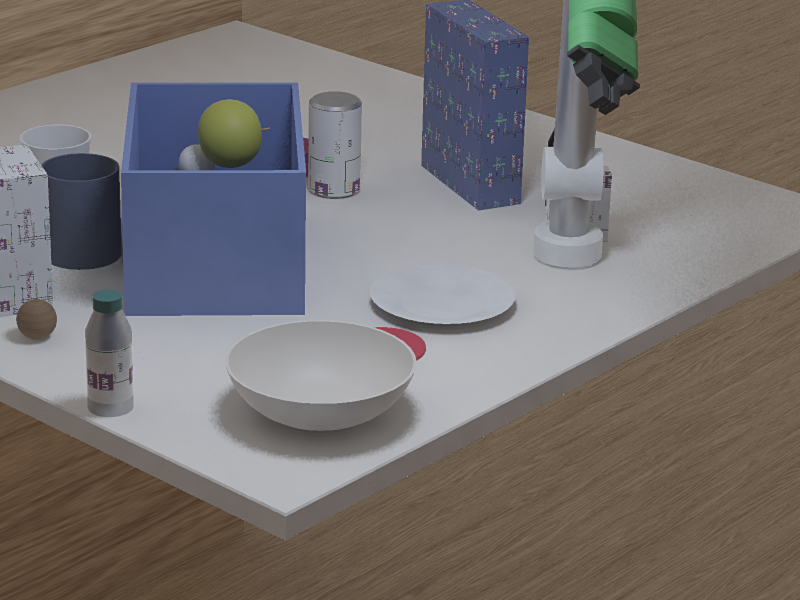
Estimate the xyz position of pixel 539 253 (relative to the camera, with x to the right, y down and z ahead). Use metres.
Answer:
(0.164, -0.055, 2.725)

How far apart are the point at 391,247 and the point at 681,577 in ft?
4.20

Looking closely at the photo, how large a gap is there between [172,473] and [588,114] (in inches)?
27.14

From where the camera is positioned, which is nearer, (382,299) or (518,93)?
(382,299)

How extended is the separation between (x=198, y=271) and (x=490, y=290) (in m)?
0.34

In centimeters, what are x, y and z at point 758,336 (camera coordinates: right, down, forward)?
(72.8, 7.4, 469.8)

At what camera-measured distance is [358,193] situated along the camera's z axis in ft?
9.58

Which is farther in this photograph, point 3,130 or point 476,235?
point 3,130

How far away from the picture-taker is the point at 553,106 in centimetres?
594.0

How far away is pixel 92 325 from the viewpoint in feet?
7.59

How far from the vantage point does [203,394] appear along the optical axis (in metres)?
2.40

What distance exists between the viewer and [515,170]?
113.19 inches

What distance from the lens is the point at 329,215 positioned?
9.350ft

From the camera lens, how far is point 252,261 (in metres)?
2.55

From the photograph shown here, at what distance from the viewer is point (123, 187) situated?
2504 mm

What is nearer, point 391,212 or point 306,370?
point 306,370

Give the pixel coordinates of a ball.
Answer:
[36, 319]

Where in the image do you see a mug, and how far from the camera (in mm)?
(84, 210), 2651 mm

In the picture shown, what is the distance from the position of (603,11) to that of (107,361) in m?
0.62
